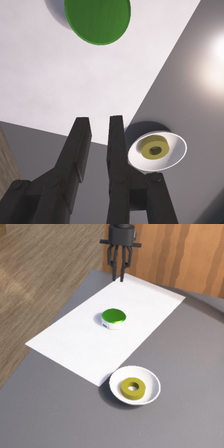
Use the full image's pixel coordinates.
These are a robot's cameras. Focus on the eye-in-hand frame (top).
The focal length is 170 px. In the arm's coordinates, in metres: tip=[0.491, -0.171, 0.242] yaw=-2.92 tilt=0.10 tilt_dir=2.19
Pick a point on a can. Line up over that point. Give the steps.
Can: at (98, 19)
Where the gripper would land: (105, 43)
Error right in the image ≈ -0.004 m
Error up in the image ≈ 0.040 m
Image right, in the arm's axes = (cos(yaw), sin(yaw)) = (cos(-2.92), sin(-2.92)) = (-0.976, -0.220)
Image up, in the arm's axes = (-sin(yaw), cos(yaw)) = (0.220, -0.976)
Move = error right * image right + error up * image up = -0.004 * (-0.976, -0.220) + 0.040 * (0.220, -0.976) = (0.013, -0.038) m
Goal = tip + move = (0.491, -0.171) + (0.013, -0.038) = (0.504, -0.209) m
Distance to move = sqrt(0.013^2 + (-0.038)^2) = 0.040 m
Lined up before the move (within 0.02 m)? 0.040 >= 0.02, so no
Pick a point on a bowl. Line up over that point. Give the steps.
Bowl: at (163, 162)
Where the gripper would land: (105, 43)
Error right in the image ≈ 0.117 m
Error up in the image ≈ -0.302 m
Image right, in the arm's axes = (cos(yaw), sin(yaw)) = (cos(-2.92), sin(-2.92)) = (-0.976, -0.220)
Image up, in the arm's axes = (-sin(yaw), cos(yaw)) = (0.220, -0.976)
Move = error right * image right + error up * image up = 0.117 * (-0.976, -0.220) + (-0.302) * (0.220, -0.976) = (-0.181, 0.269) m
Goal = tip + move = (0.491, -0.171) + (-0.181, 0.269) = (0.310, 0.098) m
Distance to move = sqrt((-0.181)^2 + 0.269^2) = 0.324 m
Lined up before the move (within 0.02 m)? 0.324 >= 0.02, so no
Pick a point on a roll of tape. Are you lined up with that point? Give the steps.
Roll of tape: at (156, 151)
Where the gripper would land: (105, 43)
Error right in the image ≈ 0.097 m
Error up in the image ≈ -0.264 m
Image right, in the arm's axes = (cos(yaw), sin(yaw)) = (cos(-2.92), sin(-2.92)) = (-0.976, -0.220)
Image up, in the arm's axes = (-sin(yaw), cos(yaw)) = (0.220, -0.976)
Move = error right * image right + error up * image up = 0.097 * (-0.976, -0.220) + (-0.264) * (0.220, -0.976) = (-0.153, 0.236) m
Goal = tip + move = (0.491, -0.171) + (-0.153, 0.236) = (0.338, 0.065) m
Distance to move = sqrt((-0.153)^2 + 0.236^2) = 0.281 m
Lined up (within 0.02 m)? 0.281 >= 0.02, so no
